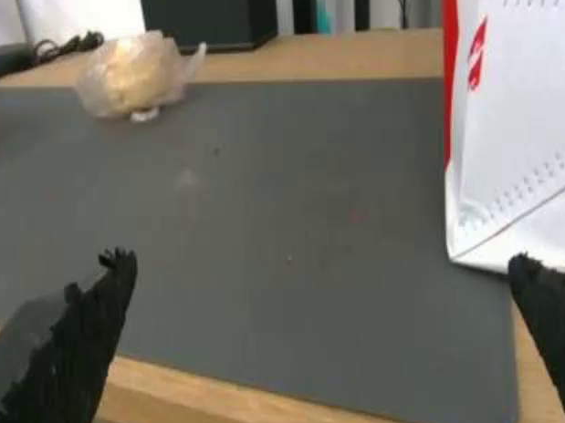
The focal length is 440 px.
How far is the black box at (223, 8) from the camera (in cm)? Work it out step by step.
Actual span ≈ 22.9 cm
Endpoints: (144, 19), (275, 2)
Apparent span = √((275 − 144)² + (19 − 2)²) = 132 px
Depth = focal length × actual span ÷ apparent span = 440 × 22.9 ÷ 132 = 76.3 cm
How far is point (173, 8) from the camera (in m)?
0.733
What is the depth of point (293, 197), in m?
0.336
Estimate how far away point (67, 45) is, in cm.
90.2
